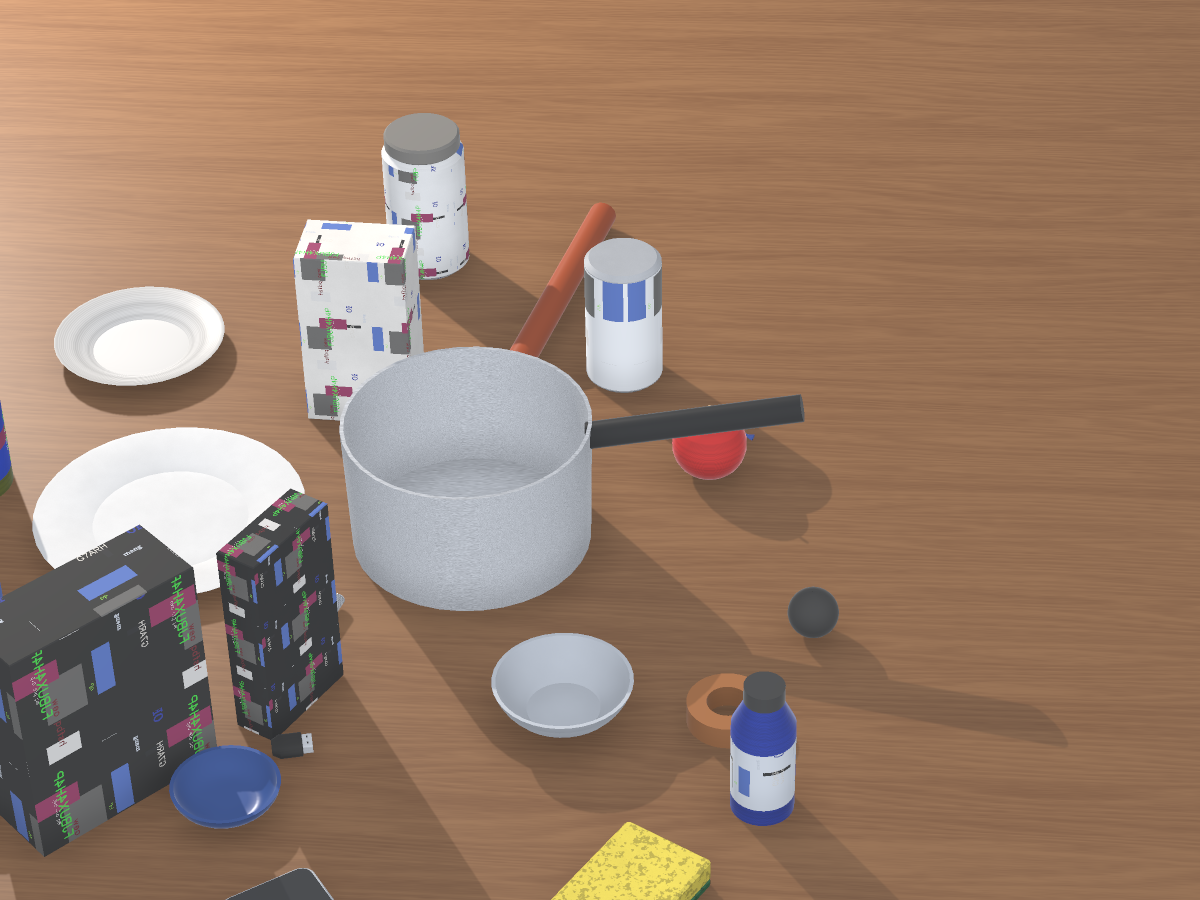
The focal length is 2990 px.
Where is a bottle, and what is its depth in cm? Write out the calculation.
Pixel: (763, 752)
Edge pixels: (730, 748), (795, 748)
Size in the image = 795 − 730 = 65 px
Physical size ≈ 4.6 cm
Distance from the camera = focal length × physical size / size in the image = 2990 × 4.6 / 65 = 211.6 cm
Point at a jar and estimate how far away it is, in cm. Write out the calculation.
Pixel: (428, 189)
Edge pixels: (420, 113), (429, 279)
Size in the image = √((429 − 420)² + (279 − 113)²) = 166 px
Physical size ≈ 15.0 cm
Distance from the camera = focal length × physical size / size in the image = 2990 × 15.0 / 166 = 270.2 cm
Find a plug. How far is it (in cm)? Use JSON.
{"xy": [291, 745], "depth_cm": 222.1}
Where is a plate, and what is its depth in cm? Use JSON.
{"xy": [162, 495], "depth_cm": 247.2}
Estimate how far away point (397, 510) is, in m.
2.309
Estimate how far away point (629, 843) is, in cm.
211.7
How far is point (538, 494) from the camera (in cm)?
230.5
